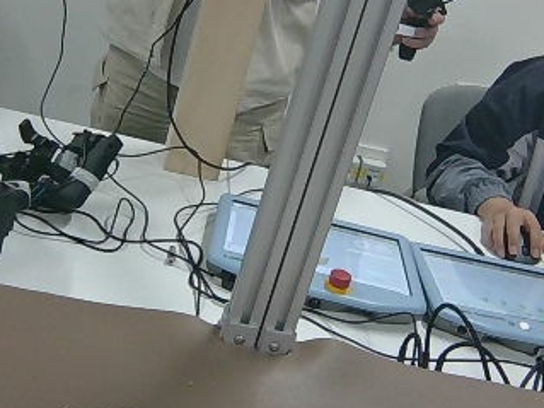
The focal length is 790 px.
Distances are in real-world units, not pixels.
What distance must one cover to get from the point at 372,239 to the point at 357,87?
0.605 m

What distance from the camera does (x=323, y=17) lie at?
2.021ft

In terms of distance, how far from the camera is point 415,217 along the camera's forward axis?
1414 mm

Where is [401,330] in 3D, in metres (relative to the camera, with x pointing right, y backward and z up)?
(0.168, -1.045, -0.163)

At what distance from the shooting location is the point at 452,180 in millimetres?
1583

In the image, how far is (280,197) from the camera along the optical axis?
2.232 feet

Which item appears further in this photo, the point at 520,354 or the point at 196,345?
the point at 520,354

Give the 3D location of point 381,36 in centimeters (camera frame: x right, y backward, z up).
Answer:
(8.7, -62.3, 13.3)

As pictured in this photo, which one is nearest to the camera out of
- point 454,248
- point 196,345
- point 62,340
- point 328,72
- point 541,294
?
point 328,72

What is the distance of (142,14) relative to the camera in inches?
61.41

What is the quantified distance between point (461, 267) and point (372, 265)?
6.56 inches

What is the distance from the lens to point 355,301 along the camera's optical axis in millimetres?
1035

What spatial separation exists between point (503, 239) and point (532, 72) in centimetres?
41.2

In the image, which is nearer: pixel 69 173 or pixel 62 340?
pixel 62 340

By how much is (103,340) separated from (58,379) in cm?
6.5

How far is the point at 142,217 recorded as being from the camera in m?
1.146

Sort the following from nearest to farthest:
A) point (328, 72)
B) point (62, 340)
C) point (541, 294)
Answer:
point (328, 72) < point (62, 340) < point (541, 294)

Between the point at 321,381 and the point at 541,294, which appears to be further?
the point at 541,294

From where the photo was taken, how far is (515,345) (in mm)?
1076

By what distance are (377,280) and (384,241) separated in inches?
5.25

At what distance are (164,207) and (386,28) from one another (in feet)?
2.111

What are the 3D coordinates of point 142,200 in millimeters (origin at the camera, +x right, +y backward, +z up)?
(-195, -1196, 5)

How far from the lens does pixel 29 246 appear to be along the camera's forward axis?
994 mm
